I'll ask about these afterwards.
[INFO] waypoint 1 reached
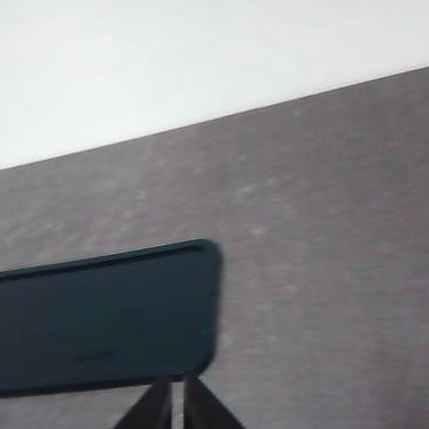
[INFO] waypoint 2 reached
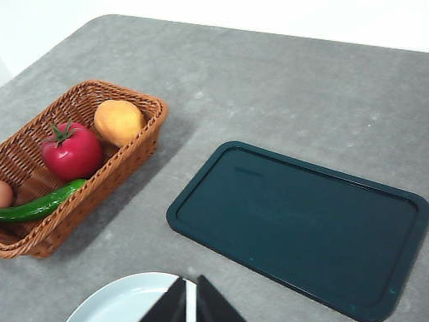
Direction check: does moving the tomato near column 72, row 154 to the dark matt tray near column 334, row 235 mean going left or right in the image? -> right
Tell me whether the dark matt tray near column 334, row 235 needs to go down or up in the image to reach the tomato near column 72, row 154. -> up
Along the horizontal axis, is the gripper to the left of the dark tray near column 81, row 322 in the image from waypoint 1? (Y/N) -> N
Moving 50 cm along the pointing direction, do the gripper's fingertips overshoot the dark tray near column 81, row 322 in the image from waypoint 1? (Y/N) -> Y
